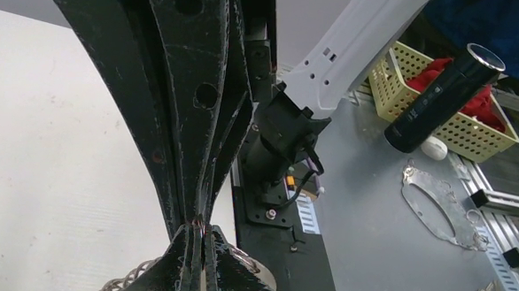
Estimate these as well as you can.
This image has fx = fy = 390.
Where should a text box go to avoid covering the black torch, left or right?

Left

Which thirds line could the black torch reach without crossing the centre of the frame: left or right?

Right

